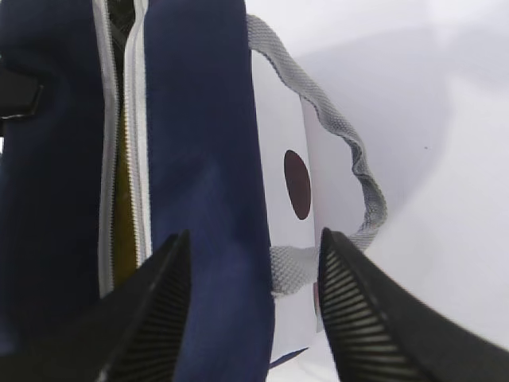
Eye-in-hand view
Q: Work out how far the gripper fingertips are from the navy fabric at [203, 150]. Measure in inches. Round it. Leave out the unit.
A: 2
